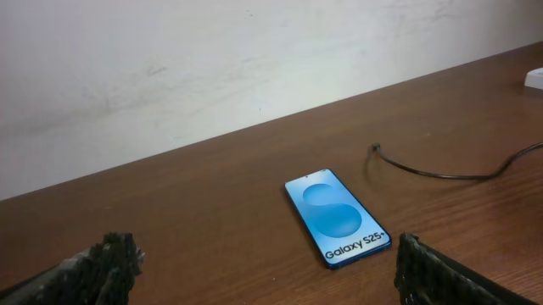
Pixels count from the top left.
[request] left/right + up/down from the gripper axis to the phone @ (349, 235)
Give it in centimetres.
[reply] The gripper should go 8.6 cm to the right and 14.2 cm down.
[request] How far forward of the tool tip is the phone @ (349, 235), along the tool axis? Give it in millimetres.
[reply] 160 mm more.
